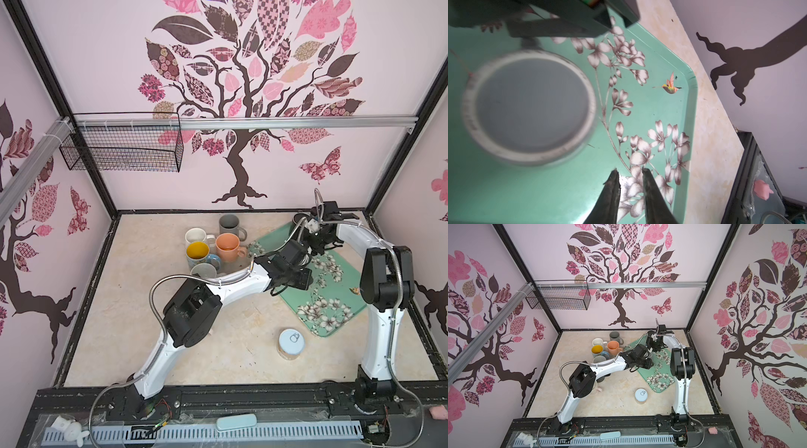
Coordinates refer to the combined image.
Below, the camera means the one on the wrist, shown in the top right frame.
**Question:** Depth reading at the grey mug at pixel (529, 106) (meters)? Roughly is fine. Number only.
**Answer:** 0.14

**Question:** Quick check: fingertips to the green flowered tray at pixel (652, 104), along the approach axis, how far (meters)? Roughly is fine. Number only.
**Answer:** 0.14

**Question:** Does the robot need to move its hand up or down, as its camera sees things, to point at the grey mug at pixel (529, 106)?
**Answer:** up

**Question:** Where does the green flowered tray at pixel (652, 104) sit, left or right, with respect to the gripper?
**Answer:** right

**Question:** My fingers vs the grey mug at pixel (529, 106): how far apart, left to right (meters)? Roughly is fine. Number only. Count right as positive.
**Answer:** -0.11

